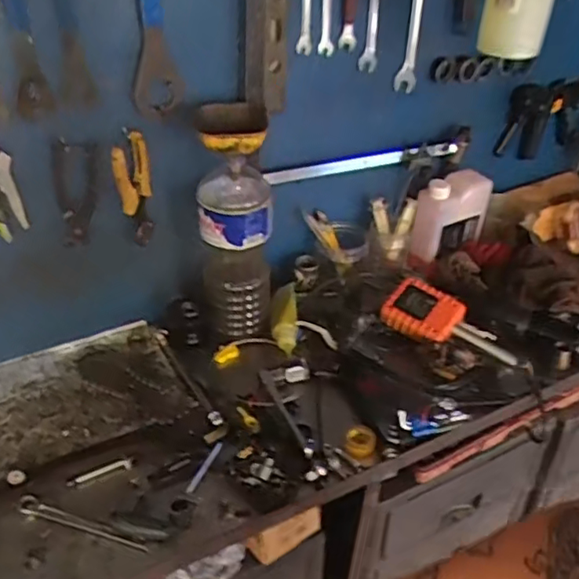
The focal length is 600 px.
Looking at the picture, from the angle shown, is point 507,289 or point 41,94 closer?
point 41,94

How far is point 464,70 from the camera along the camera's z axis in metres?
1.014

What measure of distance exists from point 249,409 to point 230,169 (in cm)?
32.7

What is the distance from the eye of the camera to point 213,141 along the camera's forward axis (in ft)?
2.428

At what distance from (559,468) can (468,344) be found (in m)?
0.366

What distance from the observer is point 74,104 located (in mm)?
735

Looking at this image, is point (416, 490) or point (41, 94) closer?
point (41, 94)

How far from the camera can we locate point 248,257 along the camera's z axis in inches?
35.99

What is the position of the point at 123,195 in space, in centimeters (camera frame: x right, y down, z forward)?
(-21.8, -12.3, 79.5)

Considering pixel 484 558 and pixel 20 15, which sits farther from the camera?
pixel 20 15

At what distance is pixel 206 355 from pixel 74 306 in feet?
0.694

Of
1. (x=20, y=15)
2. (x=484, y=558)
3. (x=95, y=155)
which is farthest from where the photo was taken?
(x=95, y=155)

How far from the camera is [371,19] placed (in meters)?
0.897

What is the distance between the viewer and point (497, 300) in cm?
99.2

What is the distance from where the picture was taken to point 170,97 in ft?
2.541

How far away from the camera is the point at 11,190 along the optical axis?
2.441 ft

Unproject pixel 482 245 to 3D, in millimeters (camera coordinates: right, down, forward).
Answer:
(349, -79, 1094)

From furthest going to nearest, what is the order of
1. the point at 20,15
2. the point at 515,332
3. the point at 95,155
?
the point at 515,332
the point at 95,155
the point at 20,15

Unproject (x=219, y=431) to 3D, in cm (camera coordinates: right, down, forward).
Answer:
(-9.3, 18.8, 79.6)

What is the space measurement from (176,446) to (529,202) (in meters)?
0.897

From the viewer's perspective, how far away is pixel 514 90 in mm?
1091

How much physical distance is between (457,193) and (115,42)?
0.614 meters

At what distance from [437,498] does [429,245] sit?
454 mm
